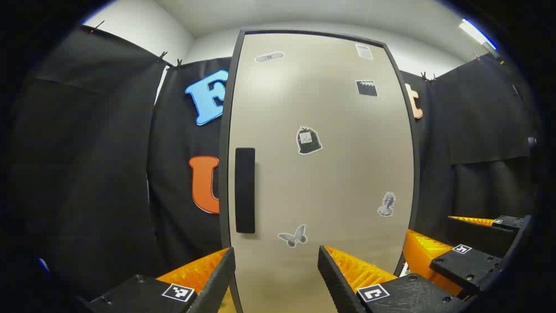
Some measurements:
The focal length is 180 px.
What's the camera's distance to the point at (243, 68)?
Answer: 30.0 cm.
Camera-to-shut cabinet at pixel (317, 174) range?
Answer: 26.5 cm.
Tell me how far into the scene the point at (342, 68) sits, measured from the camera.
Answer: 29.4 cm.
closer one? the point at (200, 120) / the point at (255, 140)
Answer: The point at (255, 140).
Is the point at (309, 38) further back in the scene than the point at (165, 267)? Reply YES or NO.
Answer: NO.
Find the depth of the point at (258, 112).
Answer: 28.3 cm.
